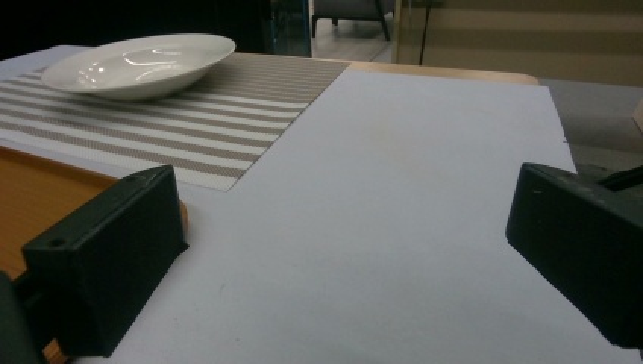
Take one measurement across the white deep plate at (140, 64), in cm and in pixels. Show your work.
Physical size ≈ 18.7 cm
Opposite edges: (43, 83), (226, 56)
Size in pixels = sqrt((226 - 43)^2 + (83 - 56)^2) = 185 px
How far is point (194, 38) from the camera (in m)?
0.46
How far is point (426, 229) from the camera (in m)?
0.19
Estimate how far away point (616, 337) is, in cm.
6.3
